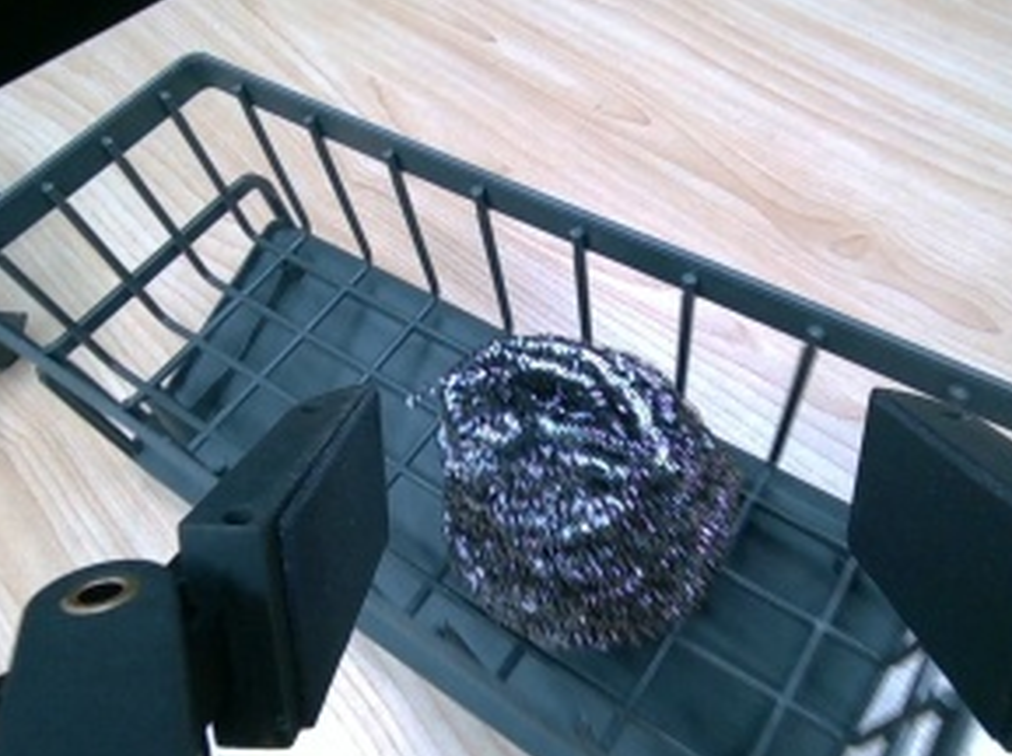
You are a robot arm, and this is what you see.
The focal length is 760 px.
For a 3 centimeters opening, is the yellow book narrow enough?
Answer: I can't tell, because I don't see any yellow book.
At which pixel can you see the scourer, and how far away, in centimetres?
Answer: [590, 484], 13.2 centimeters
